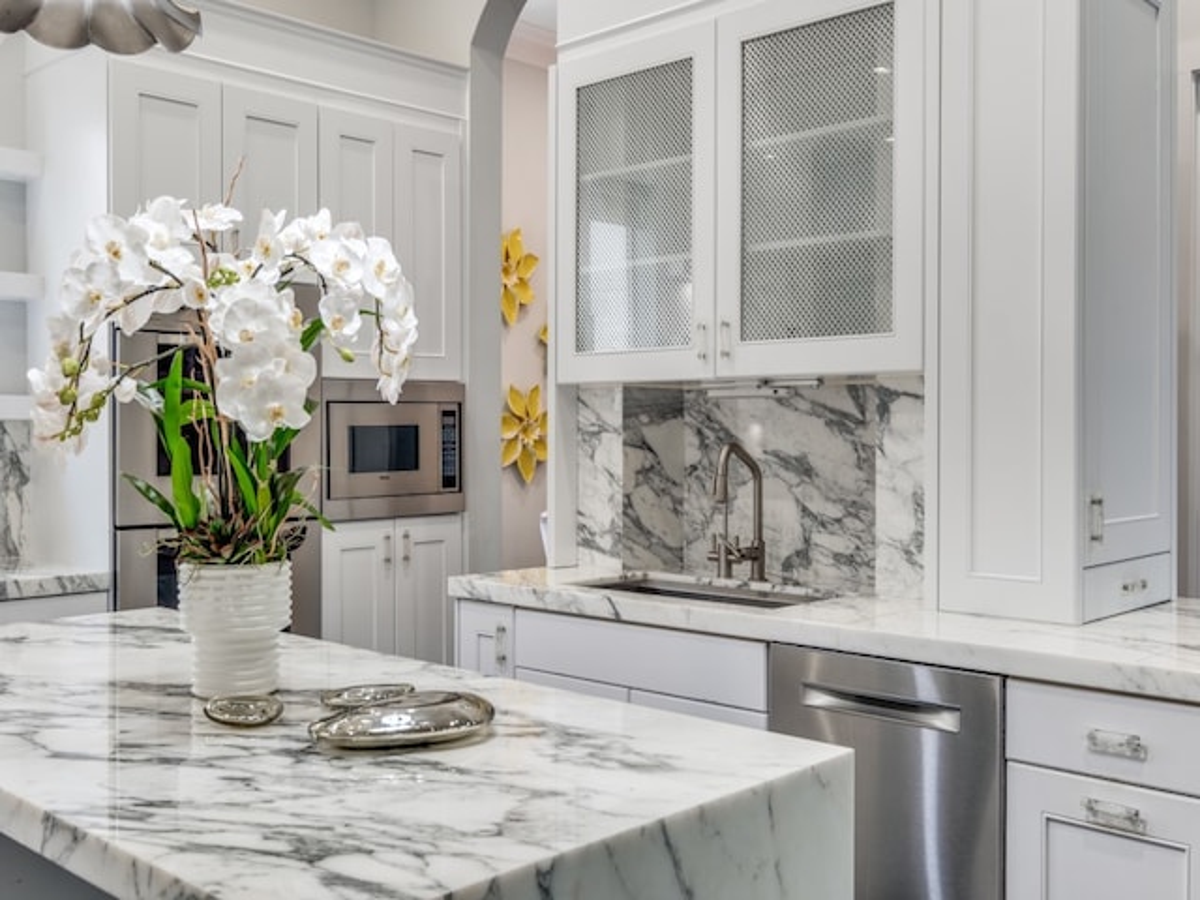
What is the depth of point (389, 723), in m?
1.41
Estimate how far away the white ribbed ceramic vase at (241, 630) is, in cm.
161.6
